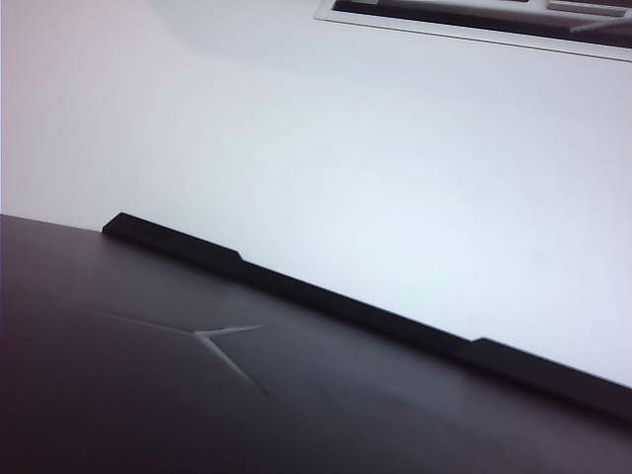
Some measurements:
Q: distance from camera to the point at column 134, row 55, in mm? A rough figure will do.
A: 455
Q: The point at column 96, row 200 or the point at column 191, row 23, which one's closer?
A: point at column 96, row 200
Q: Can you see whether the point at column 449, row 315 or the point at column 229, row 70 is farther from the camera?
A: point at column 229, row 70
Q: please estimate depth for the point at column 201, row 137
Measure in mm. A rough figure will do.
A: 386
Q: If you measured straight from the point at column 191, row 23 to the point at column 449, row 315 with a ruler, what would you get, in mm? A rough figure will do.
A: 395
Q: What distance is the point at column 495, row 83 from the camera at, in mm? A rough figure will do.
A: 371
Q: Checking: how far is the point at column 229, row 70 from the point at column 134, row 55, in mm? A rough figure will do.
A: 110
